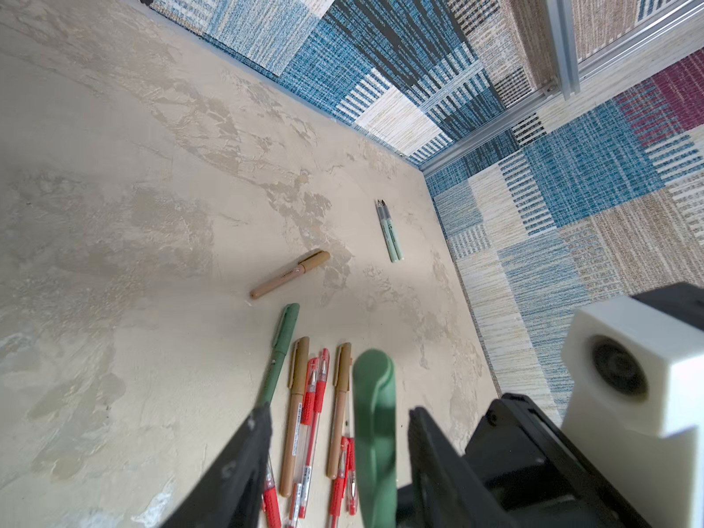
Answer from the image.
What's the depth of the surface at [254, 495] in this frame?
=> 7.9 centimetres
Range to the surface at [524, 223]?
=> 78.2 centimetres
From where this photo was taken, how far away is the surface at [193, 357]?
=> 25.4 centimetres
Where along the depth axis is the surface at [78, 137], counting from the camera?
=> 23.8 centimetres
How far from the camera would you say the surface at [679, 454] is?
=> 10.3 centimetres
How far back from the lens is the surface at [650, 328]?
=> 9.8 centimetres
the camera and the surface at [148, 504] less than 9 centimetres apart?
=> no
